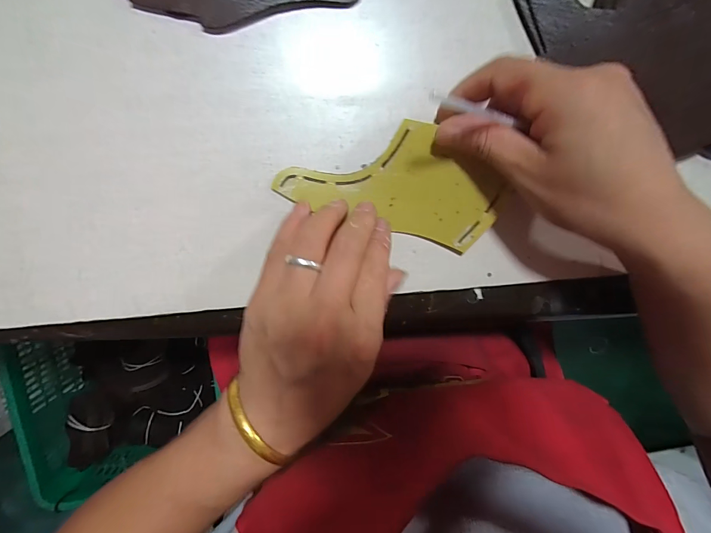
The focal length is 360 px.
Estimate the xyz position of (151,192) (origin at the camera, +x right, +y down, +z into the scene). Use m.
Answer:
(-0.131, -0.047, 0.229)

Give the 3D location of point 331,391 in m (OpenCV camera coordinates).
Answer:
(-0.013, 0.067, 0.190)

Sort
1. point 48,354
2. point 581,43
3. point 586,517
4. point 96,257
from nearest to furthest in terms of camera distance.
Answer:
point 586,517 → point 581,43 → point 96,257 → point 48,354

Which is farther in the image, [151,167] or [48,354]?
[48,354]

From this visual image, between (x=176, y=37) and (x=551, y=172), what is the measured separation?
0.749 ft

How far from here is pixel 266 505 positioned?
0.184 m

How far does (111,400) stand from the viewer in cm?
82.6

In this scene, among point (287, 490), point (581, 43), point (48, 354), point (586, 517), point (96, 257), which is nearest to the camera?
point (586, 517)

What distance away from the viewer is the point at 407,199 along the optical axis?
232 mm

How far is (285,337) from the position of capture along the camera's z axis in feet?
0.606

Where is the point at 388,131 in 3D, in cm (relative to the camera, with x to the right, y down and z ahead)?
(2.1, -8.7, 22.8)

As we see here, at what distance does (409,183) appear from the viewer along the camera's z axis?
9.03 inches

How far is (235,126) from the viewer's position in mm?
225

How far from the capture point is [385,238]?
22.1cm

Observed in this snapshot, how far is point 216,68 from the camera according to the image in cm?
22.0

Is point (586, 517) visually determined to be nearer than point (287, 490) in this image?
Yes

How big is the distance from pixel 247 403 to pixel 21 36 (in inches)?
10.01

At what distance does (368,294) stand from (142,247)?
0.155 meters

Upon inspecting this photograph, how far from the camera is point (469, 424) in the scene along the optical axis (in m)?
0.160

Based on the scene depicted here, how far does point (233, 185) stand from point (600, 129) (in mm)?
201

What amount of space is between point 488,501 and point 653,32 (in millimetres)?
274

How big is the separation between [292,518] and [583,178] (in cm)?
21.3

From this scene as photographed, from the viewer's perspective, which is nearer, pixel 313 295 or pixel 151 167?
pixel 313 295
